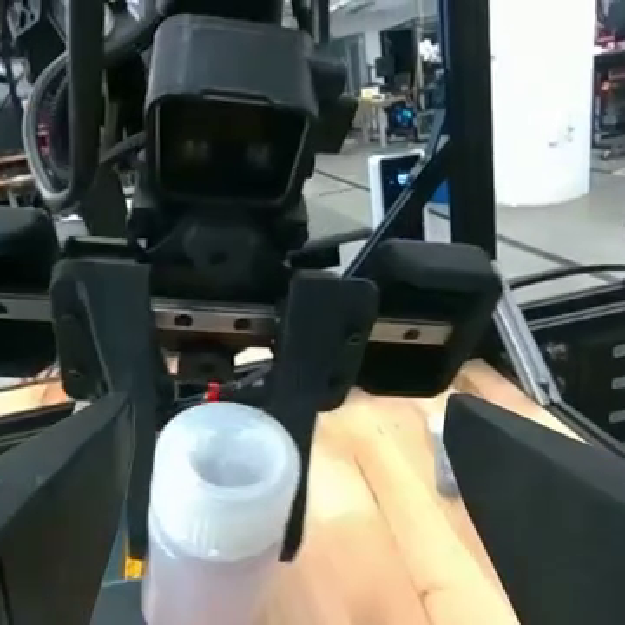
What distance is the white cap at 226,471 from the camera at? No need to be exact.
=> 0.12 meters
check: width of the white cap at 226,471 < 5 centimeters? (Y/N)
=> Y
